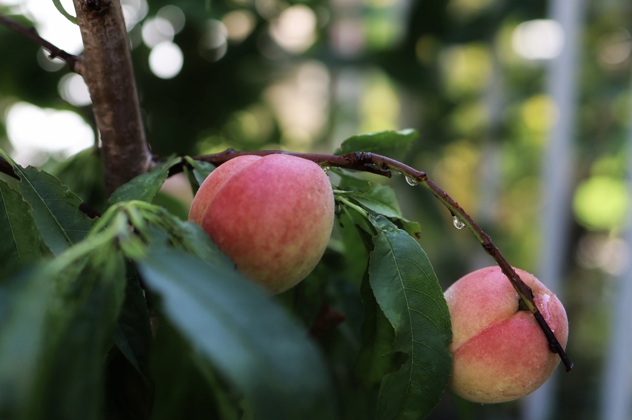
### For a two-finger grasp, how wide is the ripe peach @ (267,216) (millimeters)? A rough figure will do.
60

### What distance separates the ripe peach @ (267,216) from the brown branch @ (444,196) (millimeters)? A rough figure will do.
90

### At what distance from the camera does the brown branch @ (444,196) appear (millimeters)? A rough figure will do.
397

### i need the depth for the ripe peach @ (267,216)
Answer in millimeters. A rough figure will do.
361

